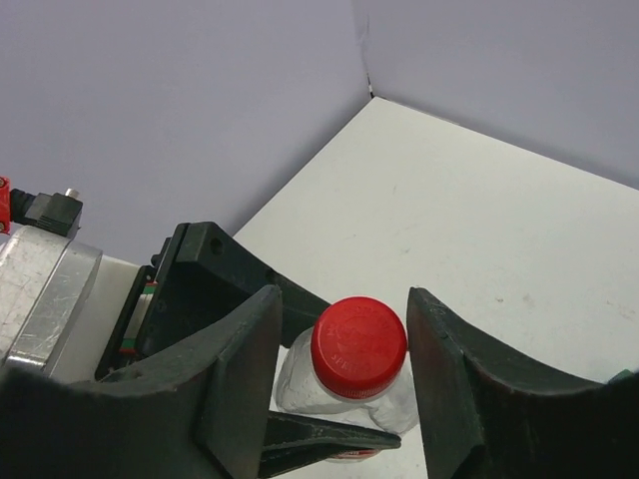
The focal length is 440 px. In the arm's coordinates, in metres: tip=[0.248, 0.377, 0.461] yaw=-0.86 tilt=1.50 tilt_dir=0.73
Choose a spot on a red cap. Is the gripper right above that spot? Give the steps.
Red cap: at (358, 341)
Spot straight below the gripper: (435, 475)
Gap right in the picture ≈ 0.006 m, ignoring height (the point only appears left of the landing spot because of the viewpoint)
Gap up in the picture ≈ -0.018 m, ignoring height (the point only appears above the landing spot because of the viewpoint)
Picture right, in the arm's axes = (cos(yaw), sin(yaw)) = (cos(-0.86), sin(-0.86)) = (0.652, -0.758)
Picture up, in the arm's axes = (-sin(yaw), cos(yaw)) = (0.758, 0.652)
Move = gap right * picture right + gap up * picture up = 0.006 * (0.652, -0.758) + (-0.018) * (0.758, 0.652) = (-0.010, -0.016) m
New position = tip + move = (0.248, 0.377) + (-0.010, -0.016) = (0.238, 0.361) m
Distance to move = sqrt((-0.010)^2 + (-0.016)^2) = 0.019 m
Lined up (within 0.02 m)? 0.019 < 0.02, so yes
